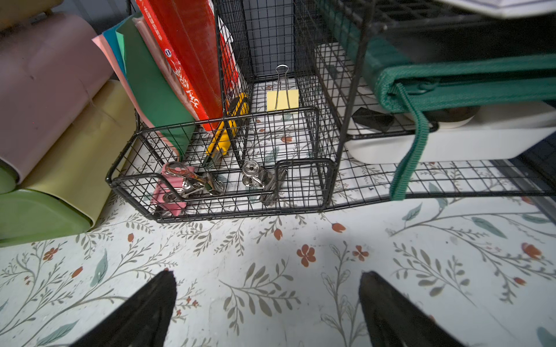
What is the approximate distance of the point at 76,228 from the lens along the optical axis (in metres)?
0.202

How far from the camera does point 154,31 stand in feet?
0.667

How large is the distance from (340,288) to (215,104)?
255 mm

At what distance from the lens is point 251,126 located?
29.9 centimetres

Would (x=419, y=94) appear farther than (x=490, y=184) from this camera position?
No

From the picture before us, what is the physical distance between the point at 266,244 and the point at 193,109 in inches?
7.42

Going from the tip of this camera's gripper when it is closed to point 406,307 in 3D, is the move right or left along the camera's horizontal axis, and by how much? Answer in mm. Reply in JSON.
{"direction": "right", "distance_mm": 50}

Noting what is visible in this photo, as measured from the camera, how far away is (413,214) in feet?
0.613

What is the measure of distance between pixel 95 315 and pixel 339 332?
198 mm

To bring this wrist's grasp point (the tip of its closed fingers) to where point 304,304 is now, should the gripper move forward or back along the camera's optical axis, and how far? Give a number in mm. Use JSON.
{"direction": "forward", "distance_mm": 58}

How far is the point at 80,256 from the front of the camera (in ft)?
0.652

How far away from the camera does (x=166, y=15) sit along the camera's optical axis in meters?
0.209

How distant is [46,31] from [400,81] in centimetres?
30.1

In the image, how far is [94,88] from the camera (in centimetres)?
22.6

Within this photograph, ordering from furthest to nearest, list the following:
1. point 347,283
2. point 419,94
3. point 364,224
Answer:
point 364,224 → point 347,283 → point 419,94

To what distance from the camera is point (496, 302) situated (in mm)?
141

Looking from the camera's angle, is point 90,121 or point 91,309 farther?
point 90,121

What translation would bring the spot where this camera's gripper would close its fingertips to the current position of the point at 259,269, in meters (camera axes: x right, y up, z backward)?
(-0.010, -0.031, -0.077)

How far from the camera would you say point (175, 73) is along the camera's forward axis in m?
0.226

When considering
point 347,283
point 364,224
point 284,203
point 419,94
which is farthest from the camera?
point 284,203

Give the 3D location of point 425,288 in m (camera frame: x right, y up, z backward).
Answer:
(0.120, -0.085, -0.150)

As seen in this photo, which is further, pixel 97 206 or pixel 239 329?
pixel 97 206

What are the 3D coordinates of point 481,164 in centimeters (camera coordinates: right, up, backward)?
(22.8, 0.5, -20.9)

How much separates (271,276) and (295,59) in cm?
36.5

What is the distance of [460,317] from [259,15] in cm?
42.9

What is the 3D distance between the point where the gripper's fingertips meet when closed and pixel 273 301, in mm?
77

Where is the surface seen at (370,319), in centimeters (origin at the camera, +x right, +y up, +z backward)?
(5.1, -7.1, -9.9)
